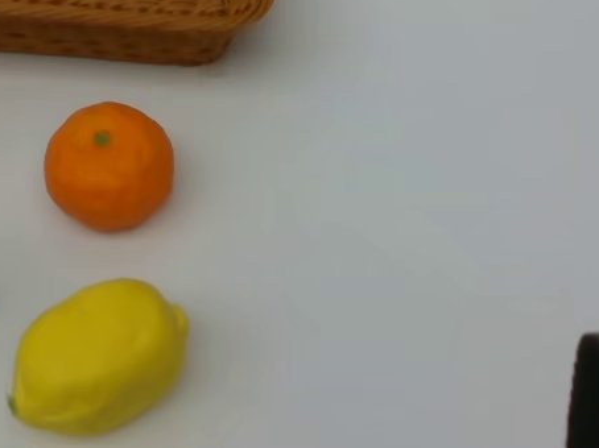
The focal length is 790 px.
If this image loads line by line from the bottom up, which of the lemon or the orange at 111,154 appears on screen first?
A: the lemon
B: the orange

A

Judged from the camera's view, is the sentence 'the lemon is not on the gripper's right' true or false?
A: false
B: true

B

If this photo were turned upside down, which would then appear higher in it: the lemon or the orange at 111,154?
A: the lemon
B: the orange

A

